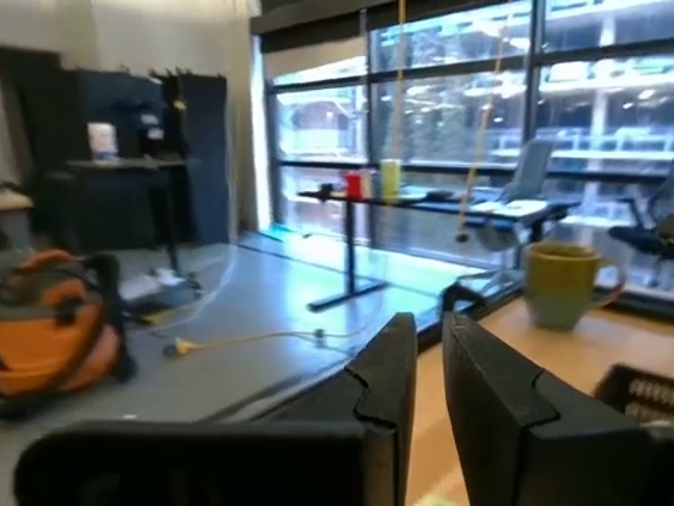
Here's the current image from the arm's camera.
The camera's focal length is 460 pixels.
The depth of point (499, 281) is 84 cm.
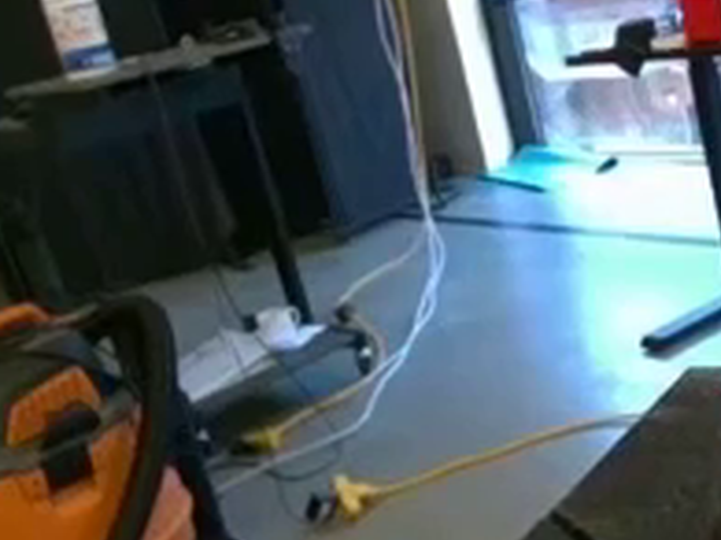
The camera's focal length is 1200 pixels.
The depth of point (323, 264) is 438 cm.
